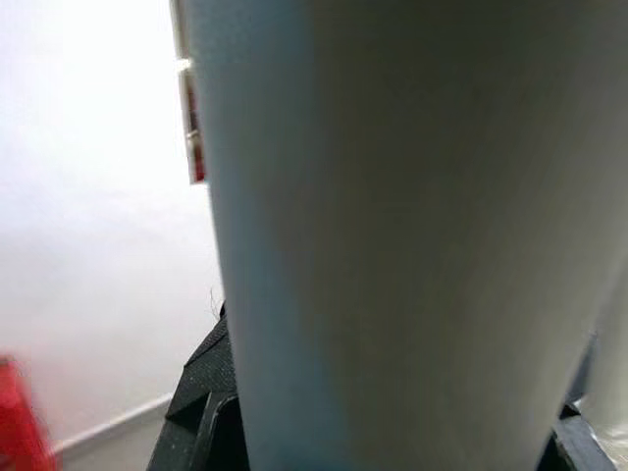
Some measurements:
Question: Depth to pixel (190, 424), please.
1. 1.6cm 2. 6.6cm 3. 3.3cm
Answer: 2.

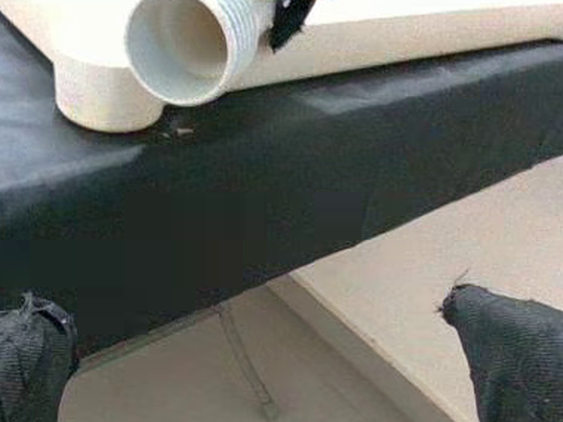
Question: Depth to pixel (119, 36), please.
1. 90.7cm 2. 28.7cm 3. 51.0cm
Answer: 2.

